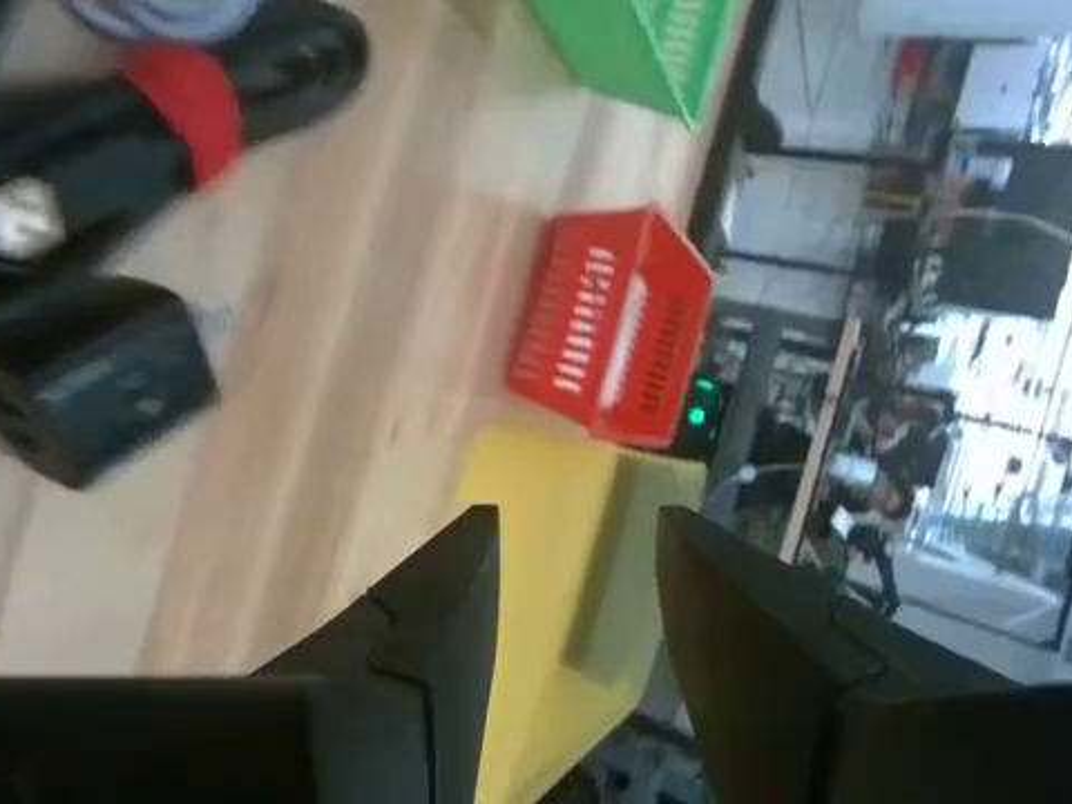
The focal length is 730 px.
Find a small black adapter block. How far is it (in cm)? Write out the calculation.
Position in the image: (97, 391)
Edges: (61, 311), (132, 453)
Apparent size = sqrt((132 - 61)^2 + (453 - 311)^2) = 159 px
Real size: about 3.3 cm
Distance from the camera = focal length * real size / apparent size = 730 * 3.3 / 159 = 15.2 cm
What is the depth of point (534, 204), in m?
0.35
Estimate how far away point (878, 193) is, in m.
2.92
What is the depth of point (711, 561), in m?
0.08
